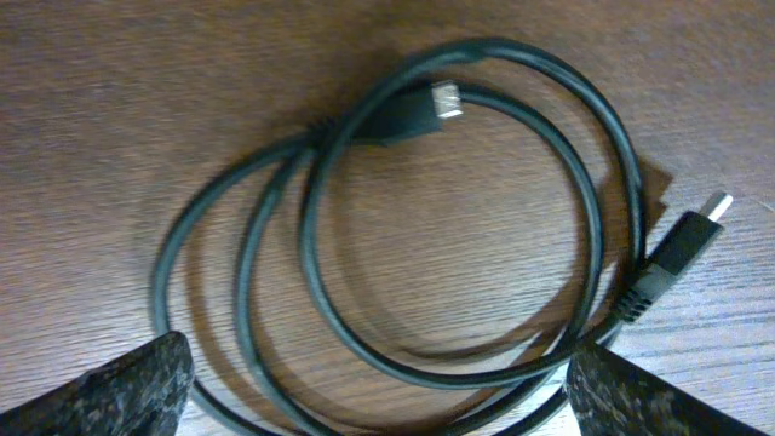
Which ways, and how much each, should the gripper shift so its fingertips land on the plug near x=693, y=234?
The end effector reaches the plug near x=693, y=234 with its fingertips after moving 104 mm to the right, 9 mm up and 46 mm forward.
